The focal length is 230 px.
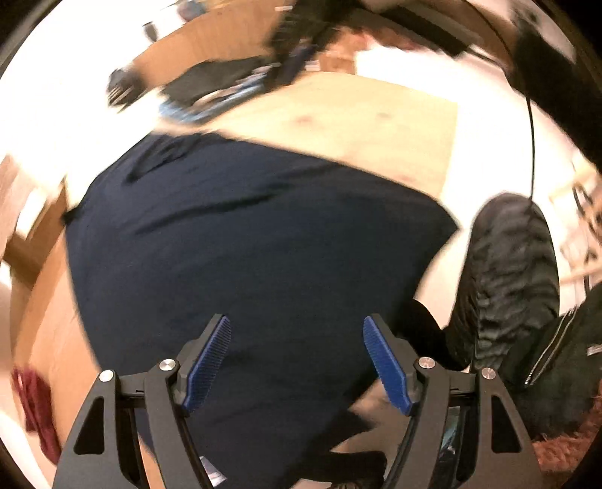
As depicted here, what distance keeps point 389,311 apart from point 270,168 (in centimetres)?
19.9

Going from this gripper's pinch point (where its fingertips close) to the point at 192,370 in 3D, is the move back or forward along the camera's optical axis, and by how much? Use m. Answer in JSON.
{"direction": "back", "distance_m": 0.064}

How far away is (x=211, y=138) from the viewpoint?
318 mm

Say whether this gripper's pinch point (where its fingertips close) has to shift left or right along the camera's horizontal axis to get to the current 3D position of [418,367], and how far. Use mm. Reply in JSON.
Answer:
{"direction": "right", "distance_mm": 43}

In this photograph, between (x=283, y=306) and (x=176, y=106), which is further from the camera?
(x=176, y=106)

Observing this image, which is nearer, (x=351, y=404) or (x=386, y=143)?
(x=351, y=404)

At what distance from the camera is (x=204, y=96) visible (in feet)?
1.261

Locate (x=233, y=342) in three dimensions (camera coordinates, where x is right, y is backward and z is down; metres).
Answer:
(-0.050, -0.167, 0.071)

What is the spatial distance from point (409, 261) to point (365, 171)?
0.112m

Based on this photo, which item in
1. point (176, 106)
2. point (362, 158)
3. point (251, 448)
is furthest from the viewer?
point (176, 106)

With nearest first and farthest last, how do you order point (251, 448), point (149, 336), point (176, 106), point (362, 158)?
point (251, 448) → point (149, 336) → point (362, 158) → point (176, 106)

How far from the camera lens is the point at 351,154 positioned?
9.78 inches

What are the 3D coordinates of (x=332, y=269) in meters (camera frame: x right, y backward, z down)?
(0.029, -0.188, 0.015)

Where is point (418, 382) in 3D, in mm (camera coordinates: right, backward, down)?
(41, -62, 45)

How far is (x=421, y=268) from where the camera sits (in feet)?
0.576

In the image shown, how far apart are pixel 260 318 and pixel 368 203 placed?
0.471 feet

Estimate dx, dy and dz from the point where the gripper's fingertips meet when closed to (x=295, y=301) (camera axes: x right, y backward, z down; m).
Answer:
(-0.001, -0.049, 0.004)

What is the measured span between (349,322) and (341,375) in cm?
4.1

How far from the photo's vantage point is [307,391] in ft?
0.470

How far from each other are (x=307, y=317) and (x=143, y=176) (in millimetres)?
335

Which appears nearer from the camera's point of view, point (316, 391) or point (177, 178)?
point (316, 391)

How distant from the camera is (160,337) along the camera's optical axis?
0.565 ft

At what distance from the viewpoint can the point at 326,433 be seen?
0.125 m

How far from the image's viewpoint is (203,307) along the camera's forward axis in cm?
18.3

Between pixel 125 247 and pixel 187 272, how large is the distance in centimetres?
11.4

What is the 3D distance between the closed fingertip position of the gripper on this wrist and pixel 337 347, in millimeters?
53

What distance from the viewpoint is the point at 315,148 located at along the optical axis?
261mm
